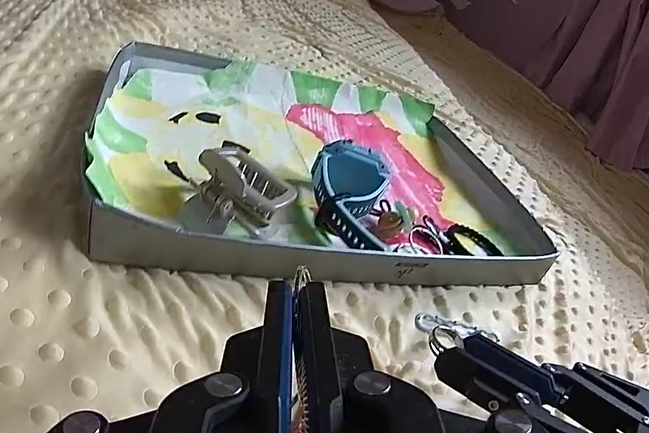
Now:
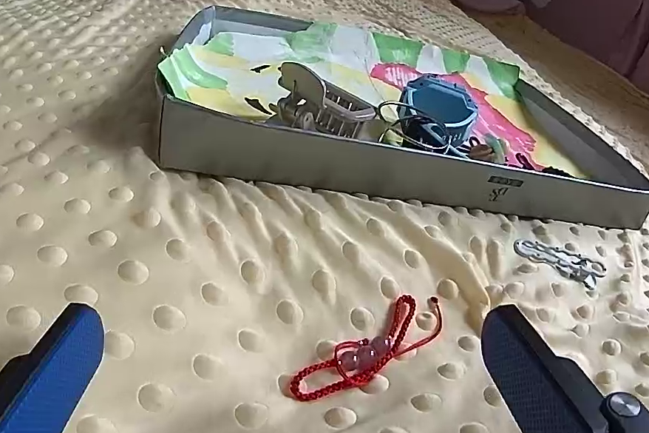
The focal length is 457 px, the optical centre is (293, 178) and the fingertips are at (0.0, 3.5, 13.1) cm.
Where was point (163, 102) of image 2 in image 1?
[92, 206]
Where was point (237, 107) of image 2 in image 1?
[157, 176]
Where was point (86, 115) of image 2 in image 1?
[12, 192]
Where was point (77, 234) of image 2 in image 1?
[27, 349]
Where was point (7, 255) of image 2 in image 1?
out of view
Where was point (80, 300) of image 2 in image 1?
[45, 422]
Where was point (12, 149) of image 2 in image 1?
out of view
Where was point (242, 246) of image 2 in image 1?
[173, 348]
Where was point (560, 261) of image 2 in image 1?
[457, 334]
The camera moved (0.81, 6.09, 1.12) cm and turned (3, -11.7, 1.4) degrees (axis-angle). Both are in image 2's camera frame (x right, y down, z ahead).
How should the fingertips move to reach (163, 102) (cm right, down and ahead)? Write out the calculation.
Match in image 1: (92, 206)
Lens distortion: significant, but it mostly cancels in the depth
Corrected for the turn = (92, 206) rotated by (-3, 11.7, -1.4) degrees = (196, 231)
Disparity in y = 231 − 102 = 129 px
Pixels from centre = 231 − 178 = 53 px
Depth = (focal length × move down − pixels from centre × move ahead) ÷ disparity = (457 × 6.09 − 53 × 1.12) ÷ 129 = (2783.13 − 59.36) ÷ 129 = 2723.77 ÷ 129 = 21.1 cm
Right of the camera ≈ -6.2 cm
Down from the camera ≈ -3.6 cm
From the fingertips = (right, down, depth) − fingertips = (-6.2, -3.6, 21.1) − (0.0, 3.5, 13.1) = (-6.2, -7.1, 8.0) cm
If I closed now, would that point be between the fingertips? no
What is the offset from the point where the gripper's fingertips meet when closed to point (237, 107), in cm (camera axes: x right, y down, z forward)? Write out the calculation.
Match in image 1: (157, 176)
Lens distortion: small
Corrected for the turn = (157, 176) rotated by (-3, 11.7, -1.4) degrees = (254, 202)
Disparity in y = 202 − 107 = 95 px
Pixels from centre = 202 − 178 = 24 px
Depth = (focal length × move down − pixels from centre × move ahead) ÷ disparity = (457 × 6.09 − 24 × 1.12) ÷ 95 = (2783.13 − 26.88) ÷ 95 = 2756.25 ÷ 95 = 29.0 cm
Right of the camera = (x − centre x) × depth ÷ focal length = (237 − 293) × 29.0 ÷ 457 = -3.6 cm
Down from the camera = (y − centre y) × depth ÷ focal length = (107 − 178) × 29.0 ÷ 457 = -4.5 cm
From the fingertips = (right, down, depth) − fingertips = (-3.6, -4.5, 29.0) − (0.0, 3.5, 13.1) = (-3.6, -8.0, 15.9) cm
If I closed now, would that point be between the fingertips? no
